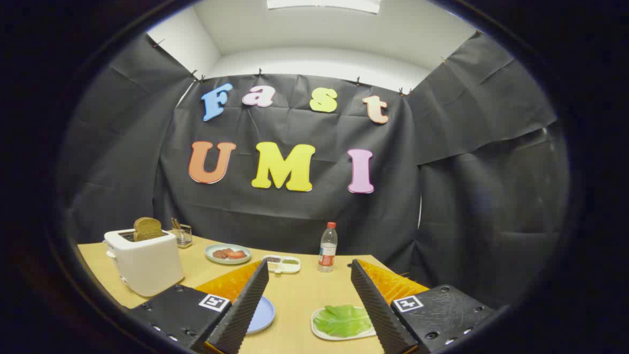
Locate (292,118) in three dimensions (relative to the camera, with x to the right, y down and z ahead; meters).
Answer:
(-0.143, -0.445, 1.068)

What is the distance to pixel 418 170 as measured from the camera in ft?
3.383

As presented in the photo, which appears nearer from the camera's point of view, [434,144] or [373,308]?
[373,308]

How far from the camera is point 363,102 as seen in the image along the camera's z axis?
113.0 centimetres

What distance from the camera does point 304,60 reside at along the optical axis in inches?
47.17

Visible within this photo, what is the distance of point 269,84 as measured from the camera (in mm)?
1095

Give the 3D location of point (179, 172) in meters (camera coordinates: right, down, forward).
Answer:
(-0.879, -0.051, 0.856)

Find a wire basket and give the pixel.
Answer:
(184, 235)

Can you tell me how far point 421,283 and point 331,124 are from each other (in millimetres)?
1356

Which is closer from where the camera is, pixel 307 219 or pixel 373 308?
pixel 373 308

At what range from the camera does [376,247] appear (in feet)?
3.121

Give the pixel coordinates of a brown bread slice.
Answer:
[147, 228]

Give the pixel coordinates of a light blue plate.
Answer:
[263, 314]

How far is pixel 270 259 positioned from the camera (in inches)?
24.56

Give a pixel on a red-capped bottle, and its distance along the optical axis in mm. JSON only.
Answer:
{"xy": [327, 248], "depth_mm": 581}

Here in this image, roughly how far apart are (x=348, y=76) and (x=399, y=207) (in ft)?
4.037

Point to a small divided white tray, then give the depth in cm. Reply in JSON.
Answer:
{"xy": [283, 265], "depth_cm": 57.3}

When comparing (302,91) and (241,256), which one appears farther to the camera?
(302,91)

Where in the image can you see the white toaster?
(144, 262)

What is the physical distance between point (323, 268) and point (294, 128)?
91.5 centimetres

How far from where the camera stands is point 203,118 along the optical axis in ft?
3.212

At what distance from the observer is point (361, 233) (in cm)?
97.9

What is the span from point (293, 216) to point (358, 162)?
1.762 feet
